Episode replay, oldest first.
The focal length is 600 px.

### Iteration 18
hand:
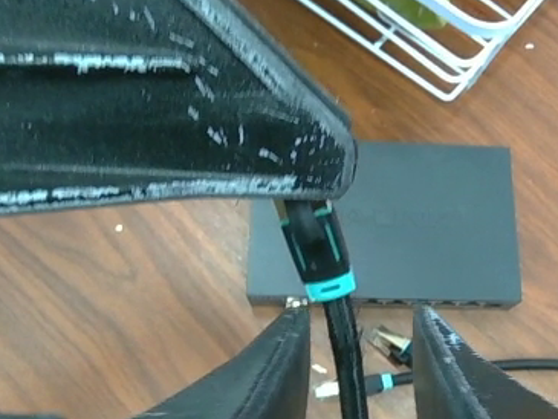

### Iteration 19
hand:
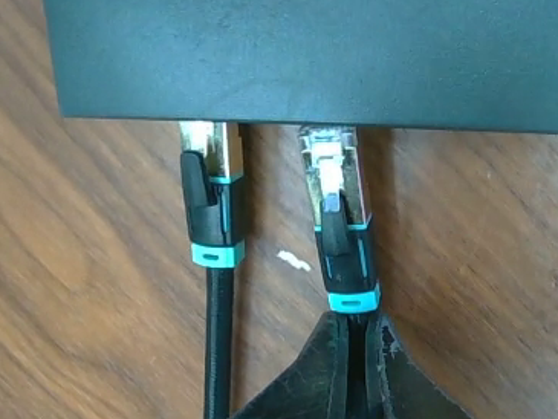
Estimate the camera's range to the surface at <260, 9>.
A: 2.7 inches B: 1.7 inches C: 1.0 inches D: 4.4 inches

D: 4.4 inches

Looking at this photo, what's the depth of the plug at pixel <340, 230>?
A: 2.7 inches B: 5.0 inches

B: 5.0 inches

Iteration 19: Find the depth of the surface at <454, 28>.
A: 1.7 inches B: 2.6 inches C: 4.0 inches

C: 4.0 inches

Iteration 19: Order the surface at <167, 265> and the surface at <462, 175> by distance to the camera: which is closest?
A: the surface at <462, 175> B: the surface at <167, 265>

A: the surface at <462, 175>


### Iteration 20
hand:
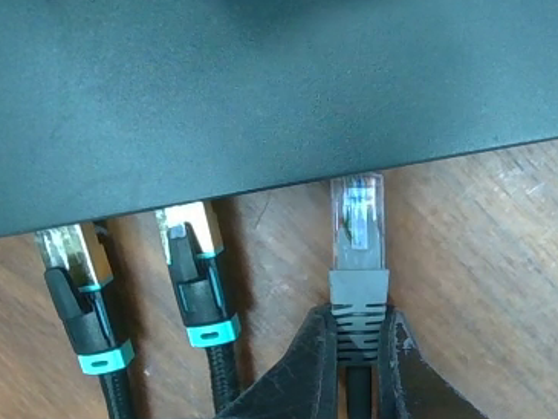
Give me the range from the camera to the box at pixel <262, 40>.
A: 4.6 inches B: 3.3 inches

A: 4.6 inches

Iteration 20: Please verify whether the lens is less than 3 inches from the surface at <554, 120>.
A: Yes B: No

B: No

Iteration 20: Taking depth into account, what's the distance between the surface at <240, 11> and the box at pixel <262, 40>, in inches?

0.3 inches.

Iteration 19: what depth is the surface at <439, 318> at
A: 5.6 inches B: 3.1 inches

A: 5.6 inches

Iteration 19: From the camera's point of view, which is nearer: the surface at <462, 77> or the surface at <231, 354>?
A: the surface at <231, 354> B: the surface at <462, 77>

B: the surface at <462, 77>

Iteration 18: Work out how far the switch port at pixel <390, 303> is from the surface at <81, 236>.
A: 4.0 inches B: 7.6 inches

B: 7.6 inches

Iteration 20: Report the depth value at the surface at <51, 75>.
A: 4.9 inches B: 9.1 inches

A: 4.9 inches

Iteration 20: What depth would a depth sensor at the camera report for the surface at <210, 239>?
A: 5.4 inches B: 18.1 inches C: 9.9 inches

A: 5.4 inches

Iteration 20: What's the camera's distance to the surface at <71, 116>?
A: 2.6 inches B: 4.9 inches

B: 4.9 inches

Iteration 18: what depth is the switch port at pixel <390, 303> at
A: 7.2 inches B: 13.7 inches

B: 13.7 inches

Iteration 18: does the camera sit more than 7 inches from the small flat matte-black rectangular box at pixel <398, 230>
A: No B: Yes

B: Yes

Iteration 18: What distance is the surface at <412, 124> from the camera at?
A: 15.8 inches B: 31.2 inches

A: 15.8 inches

